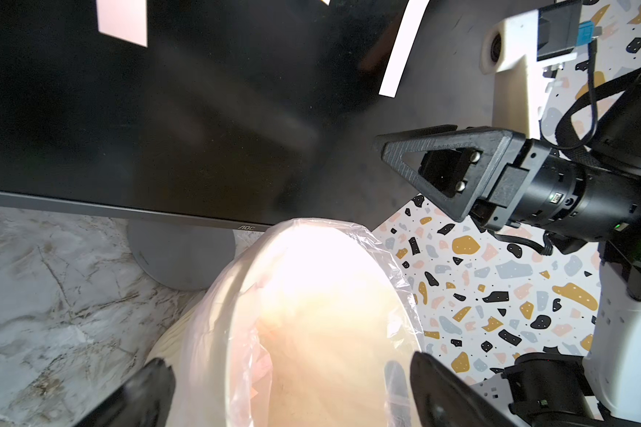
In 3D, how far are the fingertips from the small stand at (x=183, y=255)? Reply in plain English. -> The distance separating the small stand at (x=183, y=255) from the fingertips is 16.0 in.
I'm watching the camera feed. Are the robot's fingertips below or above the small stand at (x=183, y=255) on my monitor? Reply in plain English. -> The robot's fingertips appear below the small stand at (x=183, y=255) in the camera image.
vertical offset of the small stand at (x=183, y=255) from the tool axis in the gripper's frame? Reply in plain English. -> The up/down offset of the small stand at (x=183, y=255) from the tool axis, in the end effector's frame, is 6.2 in down.
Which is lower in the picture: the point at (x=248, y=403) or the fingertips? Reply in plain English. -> The point at (x=248, y=403) is lower in the picture.
